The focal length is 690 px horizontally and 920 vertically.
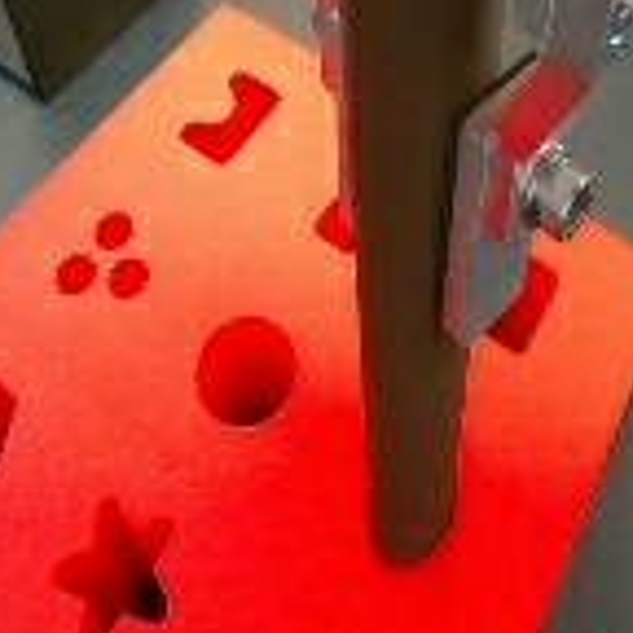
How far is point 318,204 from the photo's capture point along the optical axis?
0.28m

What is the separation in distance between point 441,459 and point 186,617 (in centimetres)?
8.4

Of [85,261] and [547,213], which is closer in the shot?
[547,213]

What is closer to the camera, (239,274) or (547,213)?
(547,213)

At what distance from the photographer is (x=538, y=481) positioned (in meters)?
0.22

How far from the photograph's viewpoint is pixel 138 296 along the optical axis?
0.26 meters

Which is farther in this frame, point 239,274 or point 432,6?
point 239,274

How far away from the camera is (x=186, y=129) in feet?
1.01

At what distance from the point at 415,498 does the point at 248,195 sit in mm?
133

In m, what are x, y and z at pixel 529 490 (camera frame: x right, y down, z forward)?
(0.070, 0.042, 0.217)

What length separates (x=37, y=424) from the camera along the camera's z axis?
0.24 metres

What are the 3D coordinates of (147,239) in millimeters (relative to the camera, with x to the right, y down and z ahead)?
(-65, -22, 276)

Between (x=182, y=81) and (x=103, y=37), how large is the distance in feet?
0.38

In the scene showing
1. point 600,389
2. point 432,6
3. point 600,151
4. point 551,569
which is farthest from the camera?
point 600,151

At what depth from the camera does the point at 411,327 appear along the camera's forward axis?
146 millimetres

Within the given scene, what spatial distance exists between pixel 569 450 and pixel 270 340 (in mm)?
111

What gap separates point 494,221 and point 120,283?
187 millimetres

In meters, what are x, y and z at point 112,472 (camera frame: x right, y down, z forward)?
(-0.066, 0.038, 0.229)

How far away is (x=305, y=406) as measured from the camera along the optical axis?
237 mm

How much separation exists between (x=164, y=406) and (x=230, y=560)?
50mm

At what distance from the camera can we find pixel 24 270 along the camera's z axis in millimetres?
271

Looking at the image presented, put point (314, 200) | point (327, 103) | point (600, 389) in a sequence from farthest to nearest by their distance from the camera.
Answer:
point (327, 103) > point (314, 200) > point (600, 389)

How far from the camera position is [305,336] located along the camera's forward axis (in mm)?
251
